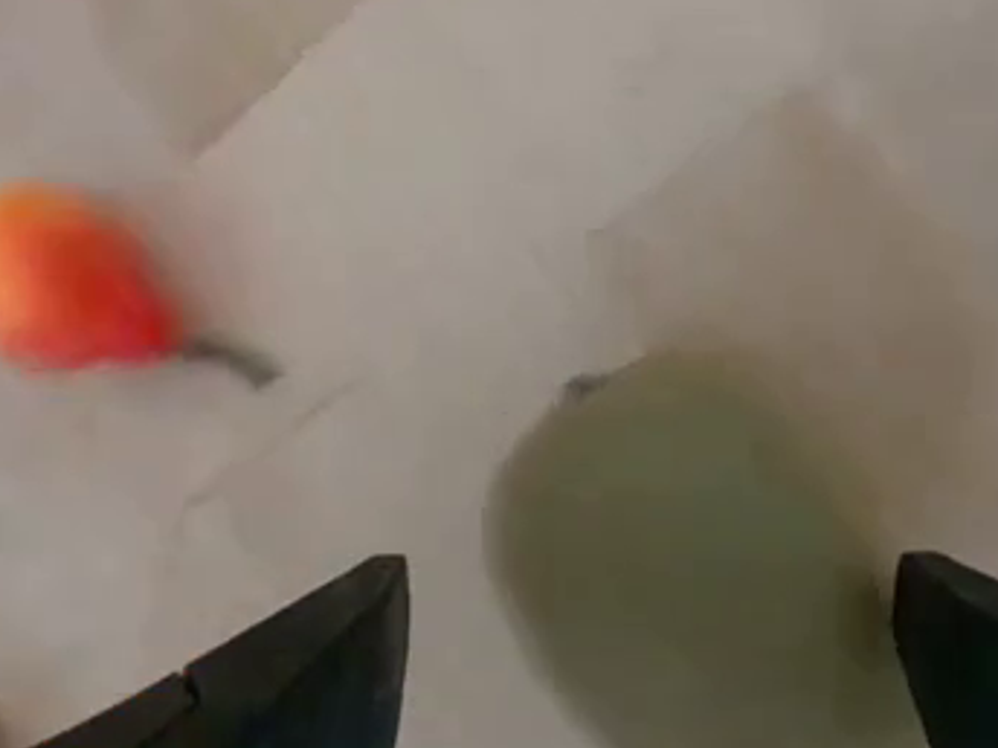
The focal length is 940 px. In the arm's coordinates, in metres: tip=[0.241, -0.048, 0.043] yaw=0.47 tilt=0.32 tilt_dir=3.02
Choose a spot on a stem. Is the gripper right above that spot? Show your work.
Stem: pixel (248, 363)
Where the gripper would land: (691, 507)
Offset right in the picture ≈ -0.080 m
Offset up in the picture ≈ 0.019 m
Picture right, in the arm's axes = (cos(yaw), sin(yaw)) = (cos(0.47), sin(0.47)) = (0.892, 0.453)
Picture up, in the arm's axes = (-sin(yaw), cos(yaw)) = (-0.453, 0.892)
Move = offset right × picture right + offset up × picture up = -0.080 × (0.892, 0.453) + 0.019 × (-0.453, 0.892) = (-0.080, -0.019) m
New position = tip + move = (0.241, -0.048) + (-0.080, -0.019) = (0.161, -0.067) m
Distance to move = √((-0.080)² + (-0.019)²) = 0.082 m
Lined up (within 0.02 m)? 0.082 ≥ 0.02, so no
